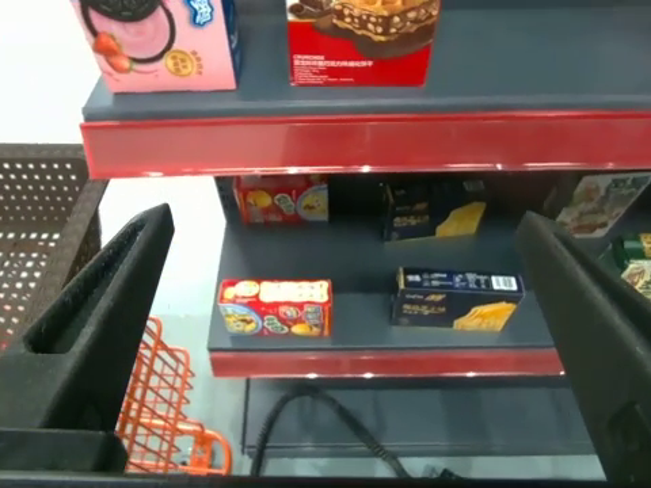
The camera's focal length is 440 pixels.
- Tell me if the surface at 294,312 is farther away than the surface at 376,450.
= No
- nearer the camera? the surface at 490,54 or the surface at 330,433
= surface at 490,54
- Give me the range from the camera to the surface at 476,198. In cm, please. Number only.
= 73.9
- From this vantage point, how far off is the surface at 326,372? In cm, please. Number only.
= 73.5
